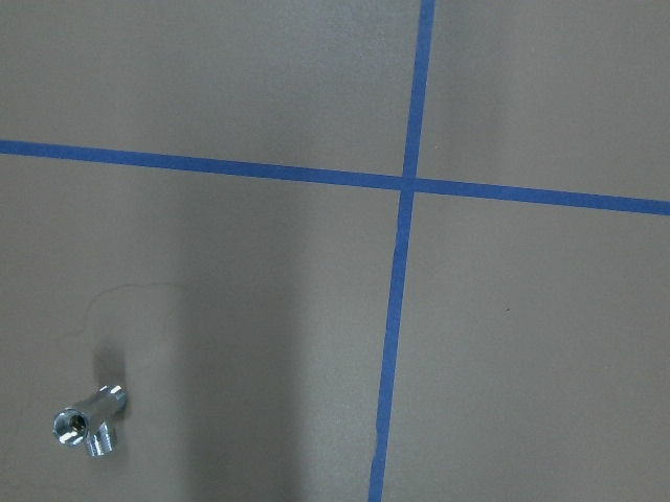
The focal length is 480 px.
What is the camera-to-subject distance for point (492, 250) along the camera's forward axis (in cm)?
35.3

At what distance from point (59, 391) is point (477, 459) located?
0.319 m

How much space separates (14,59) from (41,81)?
2.6 cm

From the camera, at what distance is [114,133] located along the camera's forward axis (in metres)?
0.357

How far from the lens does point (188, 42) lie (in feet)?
1.158

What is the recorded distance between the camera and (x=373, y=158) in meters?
0.353

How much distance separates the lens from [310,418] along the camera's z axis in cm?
36.1

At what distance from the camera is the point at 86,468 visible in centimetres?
36.7

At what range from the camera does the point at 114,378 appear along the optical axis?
364 millimetres

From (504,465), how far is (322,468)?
0.135m

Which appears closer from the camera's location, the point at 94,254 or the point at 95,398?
the point at 95,398

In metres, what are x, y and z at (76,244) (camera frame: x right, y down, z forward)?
(-0.193, -0.004, 0.361)

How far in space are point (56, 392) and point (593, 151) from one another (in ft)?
1.434

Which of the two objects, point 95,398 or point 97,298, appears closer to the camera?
point 95,398

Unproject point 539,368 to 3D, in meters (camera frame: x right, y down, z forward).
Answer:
(0.151, 0.088, 0.356)

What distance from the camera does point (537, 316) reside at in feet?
1.162

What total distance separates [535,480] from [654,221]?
0.210 m

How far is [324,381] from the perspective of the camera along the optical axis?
360 mm

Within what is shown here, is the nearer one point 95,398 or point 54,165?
point 95,398

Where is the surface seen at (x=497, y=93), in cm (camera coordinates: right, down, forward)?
(11.7, -11.3, 34.8)

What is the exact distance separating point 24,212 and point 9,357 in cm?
11.0
